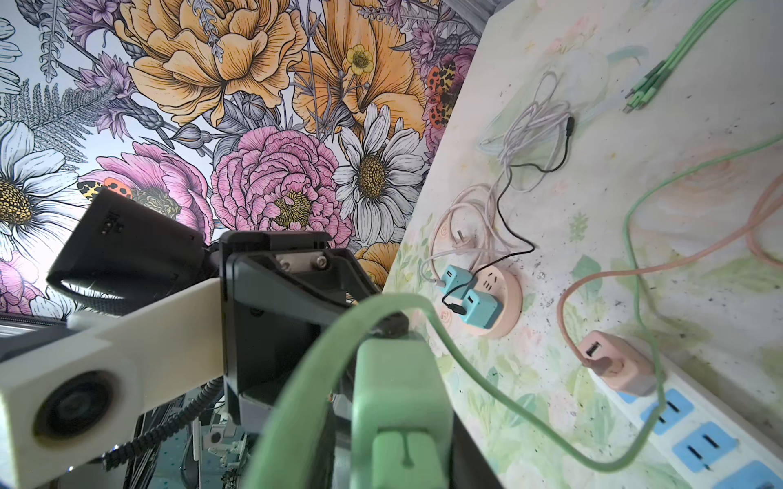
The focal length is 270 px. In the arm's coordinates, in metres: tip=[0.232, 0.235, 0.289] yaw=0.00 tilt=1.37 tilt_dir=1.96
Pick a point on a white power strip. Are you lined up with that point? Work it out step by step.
White power strip: pixel (700, 450)
Spot straight below the gripper: (700, 449)
Offset right in the image ≈ -0.001 m
Offset up in the image ≈ 0.000 m
Image right, in the arm's axes = (cos(yaw), sin(yaw)) = (cos(0.00), sin(0.00)) = (1.000, 0.000)
Image up, in the arm's axes = (-sin(yaw), cos(yaw)) = (0.000, 1.000)
Move = offset right · image right + offset up · image up = -0.001 · (1.000, 0.000) + 0.000 · (0.000, 1.000) = (-0.001, 0.000) m
Target = tip + move = (0.232, 0.235) + (-0.001, 0.000) = (0.231, 0.235) m
Distance to move = √((-0.001)² + 0.000²) = 0.001 m
Lined up (within 0.02 m)? 0.001 < 0.02, so yes
